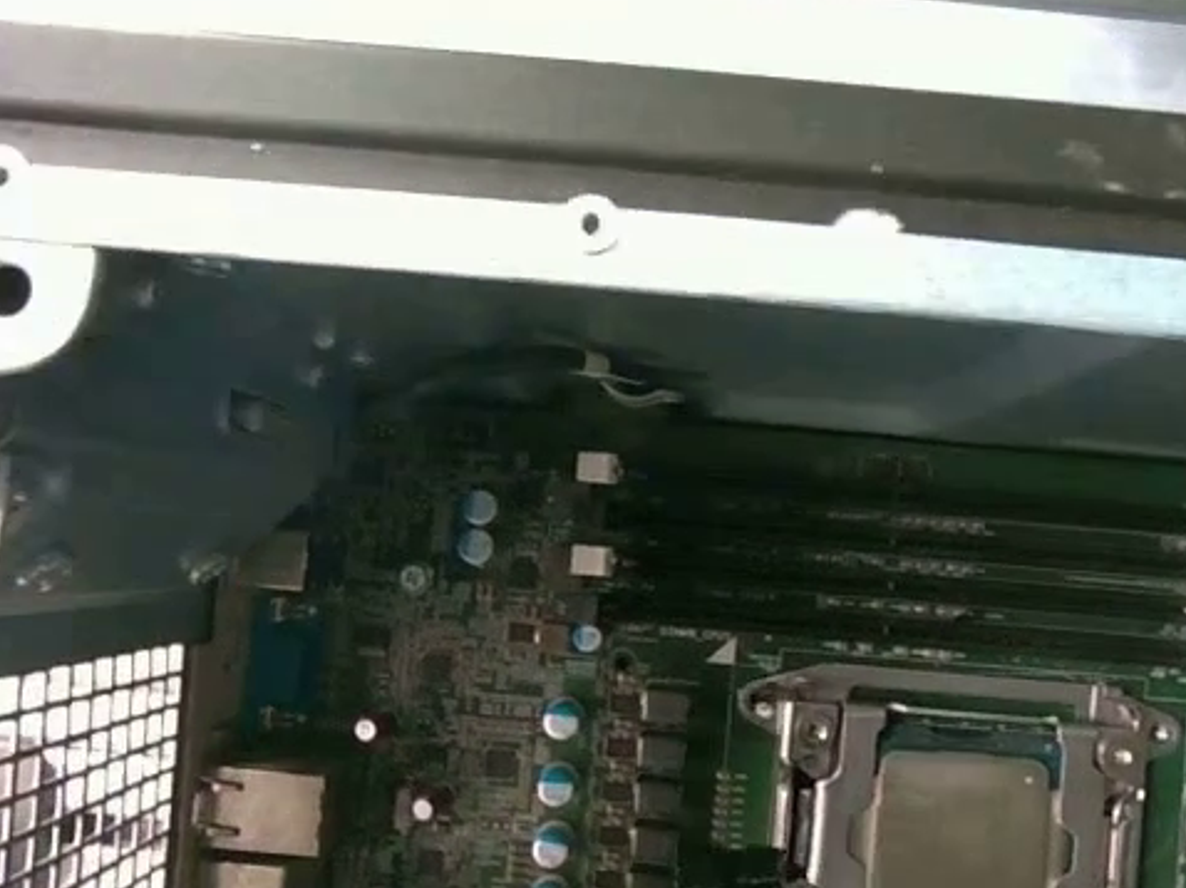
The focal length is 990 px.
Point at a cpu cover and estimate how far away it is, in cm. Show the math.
Position in the image: (954, 705)
Edges: (773, 811), (1142, 843)
Apparent size = √((1142 - 773)² + (843 - 811)²) = 370 px
Actual size ≈ 8.4 cm
Distance from the camera = focal length × actual size / apparent size = 990 × 8.4 / 370 = 22.5 cm
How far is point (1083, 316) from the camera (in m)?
0.081
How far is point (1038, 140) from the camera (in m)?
0.080
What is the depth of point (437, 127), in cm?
8.1
